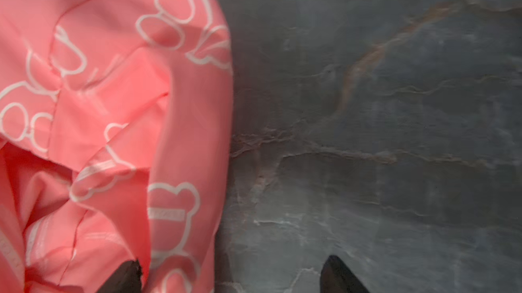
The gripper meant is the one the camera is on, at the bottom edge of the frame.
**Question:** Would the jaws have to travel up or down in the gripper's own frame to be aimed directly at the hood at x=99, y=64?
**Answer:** up

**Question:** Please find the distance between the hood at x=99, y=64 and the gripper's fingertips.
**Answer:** about 10.7cm

